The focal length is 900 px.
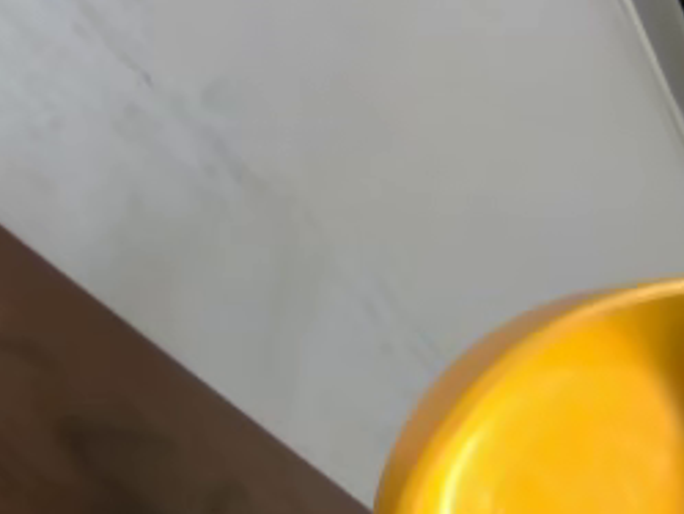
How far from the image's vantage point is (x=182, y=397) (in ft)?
2.021

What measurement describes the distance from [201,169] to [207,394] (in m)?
0.211

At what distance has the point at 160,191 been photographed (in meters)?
0.509

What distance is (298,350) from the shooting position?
0.627 m

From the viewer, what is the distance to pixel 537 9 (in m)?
0.453

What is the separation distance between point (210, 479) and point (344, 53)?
1.008 feet

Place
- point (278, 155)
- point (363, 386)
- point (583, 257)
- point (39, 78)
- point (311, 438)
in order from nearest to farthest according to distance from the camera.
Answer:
1. point (39, 78)
2. point (278, 155)
3. point (583, 257)
4. point (363, 386)
5. point (311, 438)

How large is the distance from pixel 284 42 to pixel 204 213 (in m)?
0.122

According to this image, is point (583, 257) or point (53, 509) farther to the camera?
point (583, 257)

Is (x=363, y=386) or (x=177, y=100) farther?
(x=363, y=386)

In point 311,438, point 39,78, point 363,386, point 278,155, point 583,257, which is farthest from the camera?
point 311,438

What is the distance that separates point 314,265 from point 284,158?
0.089 m

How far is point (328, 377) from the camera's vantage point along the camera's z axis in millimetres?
654

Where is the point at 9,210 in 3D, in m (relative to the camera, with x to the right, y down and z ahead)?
(-0.196, -0.028, 0.509)

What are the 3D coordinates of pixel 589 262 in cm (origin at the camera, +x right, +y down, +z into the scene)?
(15.5, 0.4, 58.7)

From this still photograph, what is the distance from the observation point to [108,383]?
0.550 meters

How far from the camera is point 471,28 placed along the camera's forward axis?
1.495 feet

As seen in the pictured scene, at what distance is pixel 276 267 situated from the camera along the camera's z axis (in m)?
0.564

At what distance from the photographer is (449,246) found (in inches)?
22.20

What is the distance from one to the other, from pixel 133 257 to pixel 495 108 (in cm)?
23.2

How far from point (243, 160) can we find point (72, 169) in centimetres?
9.6

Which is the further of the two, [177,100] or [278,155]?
[278,155]

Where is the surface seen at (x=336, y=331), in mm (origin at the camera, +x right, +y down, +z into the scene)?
(-5, 51, 615)
